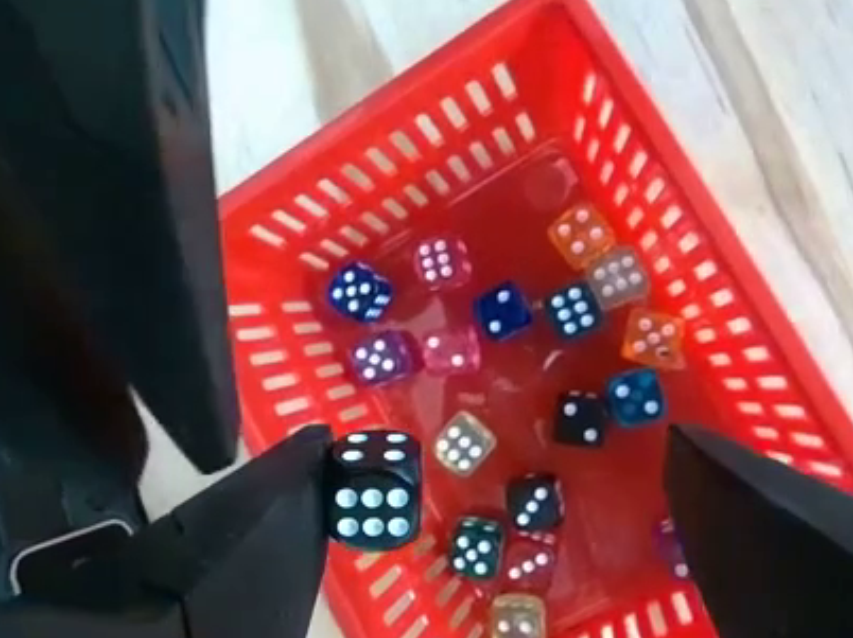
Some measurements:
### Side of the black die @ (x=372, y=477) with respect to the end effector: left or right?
The black die @ (x=372, y=477) is positioned to the gripper's left.

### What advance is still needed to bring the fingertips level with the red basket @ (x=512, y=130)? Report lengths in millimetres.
The approach depth from the fingertips to the red basket @ (x=512, y=130) is about 97 millimetres.

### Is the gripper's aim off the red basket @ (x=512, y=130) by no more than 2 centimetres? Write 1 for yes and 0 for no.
0

